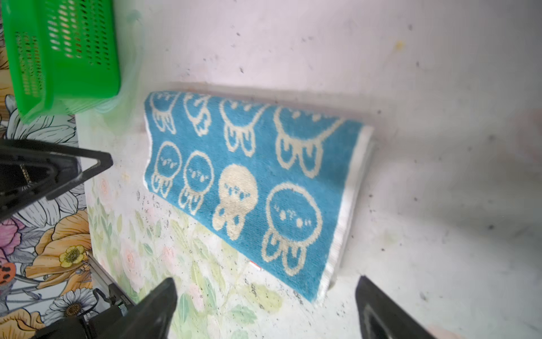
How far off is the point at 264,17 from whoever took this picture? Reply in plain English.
Looks like 0.163 m.
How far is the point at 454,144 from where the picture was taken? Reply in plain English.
0.106 m, roughly.
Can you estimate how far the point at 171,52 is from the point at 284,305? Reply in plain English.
Best guess: 0.309 m.
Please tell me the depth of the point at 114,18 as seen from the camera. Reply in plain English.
Its depth is about 0.320 m.
